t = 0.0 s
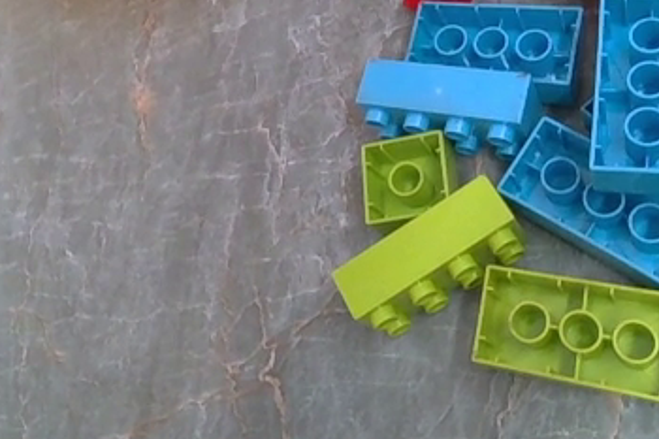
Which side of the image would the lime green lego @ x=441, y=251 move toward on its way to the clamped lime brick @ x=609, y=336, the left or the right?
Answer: right
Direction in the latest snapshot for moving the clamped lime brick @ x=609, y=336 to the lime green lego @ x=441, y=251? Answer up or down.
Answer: up
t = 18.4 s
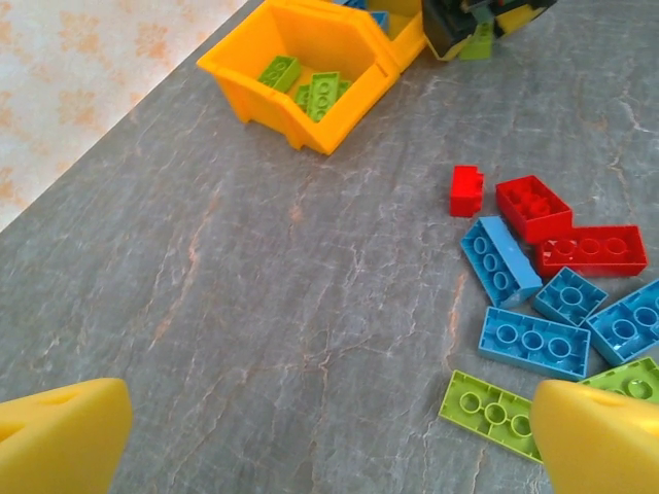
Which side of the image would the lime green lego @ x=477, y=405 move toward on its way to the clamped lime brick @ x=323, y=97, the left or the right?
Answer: left
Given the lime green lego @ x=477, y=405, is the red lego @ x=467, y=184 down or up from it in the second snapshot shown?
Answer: up
